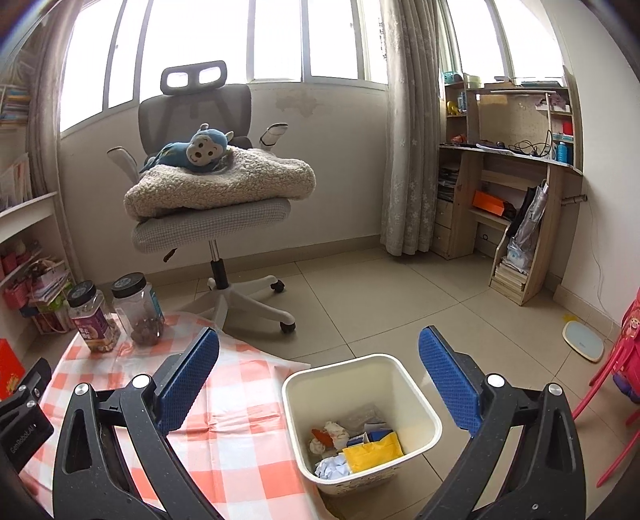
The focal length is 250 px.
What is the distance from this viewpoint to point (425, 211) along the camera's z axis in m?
1.360

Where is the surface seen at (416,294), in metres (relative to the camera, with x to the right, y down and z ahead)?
(0.468, 0.159, 1.130)

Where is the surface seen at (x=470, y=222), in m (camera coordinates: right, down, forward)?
(0.995, -0.257, 1.403)

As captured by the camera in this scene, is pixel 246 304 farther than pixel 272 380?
Yes

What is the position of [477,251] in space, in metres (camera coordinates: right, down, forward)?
(1.169, -0.078, 1.564)

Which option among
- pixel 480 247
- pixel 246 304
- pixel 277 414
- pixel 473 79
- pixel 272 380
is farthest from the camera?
pixel 480 247

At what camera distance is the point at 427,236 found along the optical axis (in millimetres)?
1426

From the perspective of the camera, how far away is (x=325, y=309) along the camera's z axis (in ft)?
3.462

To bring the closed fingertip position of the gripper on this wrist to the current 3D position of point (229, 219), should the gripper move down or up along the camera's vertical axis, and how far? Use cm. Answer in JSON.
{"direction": "up", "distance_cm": 14.3}

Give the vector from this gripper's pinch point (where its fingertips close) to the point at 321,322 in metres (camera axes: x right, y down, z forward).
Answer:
(0.002, 0.209, 0.845)

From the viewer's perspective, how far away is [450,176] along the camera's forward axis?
1320 mm

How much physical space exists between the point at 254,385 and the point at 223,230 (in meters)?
0.385

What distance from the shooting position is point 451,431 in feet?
1.572

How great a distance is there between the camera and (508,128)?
3.470 feet

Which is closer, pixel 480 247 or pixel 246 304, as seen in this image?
pixel 246 304

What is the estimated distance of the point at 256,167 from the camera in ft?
2.015

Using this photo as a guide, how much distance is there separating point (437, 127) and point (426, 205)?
493 mm

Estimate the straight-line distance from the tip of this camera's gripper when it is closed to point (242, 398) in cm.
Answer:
34.1

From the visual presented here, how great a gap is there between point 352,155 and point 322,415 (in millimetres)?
1366

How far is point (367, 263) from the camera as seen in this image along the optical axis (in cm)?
145.9

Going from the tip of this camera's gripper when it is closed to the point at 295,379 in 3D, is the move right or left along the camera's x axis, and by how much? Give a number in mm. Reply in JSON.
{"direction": "left", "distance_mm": 46}

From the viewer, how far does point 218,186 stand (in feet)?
1.861

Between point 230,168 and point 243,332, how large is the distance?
617 mm

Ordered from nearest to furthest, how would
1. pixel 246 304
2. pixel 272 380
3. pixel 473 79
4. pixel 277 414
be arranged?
pixel 277 414 < pixel 272 380 < pixel 246 304 < pixel 473 79

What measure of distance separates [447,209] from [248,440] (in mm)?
1503

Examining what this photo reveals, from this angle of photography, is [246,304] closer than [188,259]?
Yes

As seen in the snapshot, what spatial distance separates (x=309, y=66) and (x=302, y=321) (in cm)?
137.3
